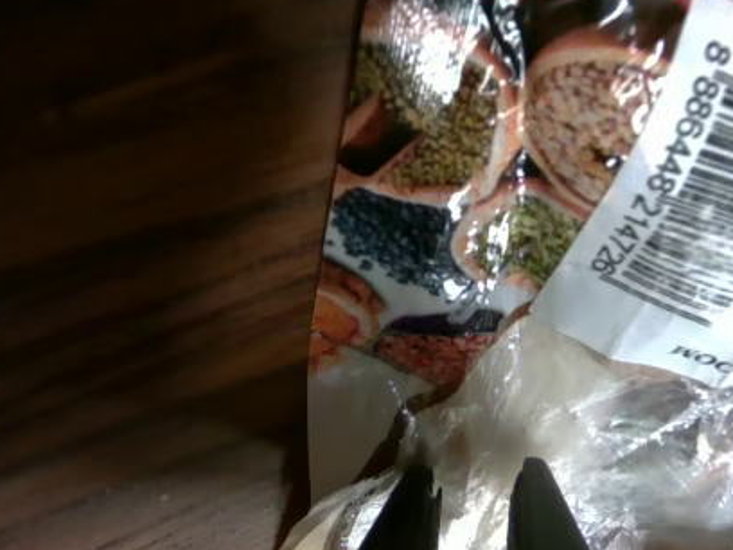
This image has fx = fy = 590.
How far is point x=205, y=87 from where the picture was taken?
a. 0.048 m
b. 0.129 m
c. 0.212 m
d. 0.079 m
a. 0.048 m
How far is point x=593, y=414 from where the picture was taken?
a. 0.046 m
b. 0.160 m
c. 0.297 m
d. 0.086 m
d. 0.086 m
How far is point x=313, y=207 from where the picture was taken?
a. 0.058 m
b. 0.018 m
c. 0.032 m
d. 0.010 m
a. 0.058 m
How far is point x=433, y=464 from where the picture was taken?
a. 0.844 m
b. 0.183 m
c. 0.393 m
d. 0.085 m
d. 0.085 m
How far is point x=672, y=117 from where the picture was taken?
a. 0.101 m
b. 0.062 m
b. 0.062 m
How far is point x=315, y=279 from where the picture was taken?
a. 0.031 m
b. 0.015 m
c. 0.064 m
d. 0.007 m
c. 0.064 m
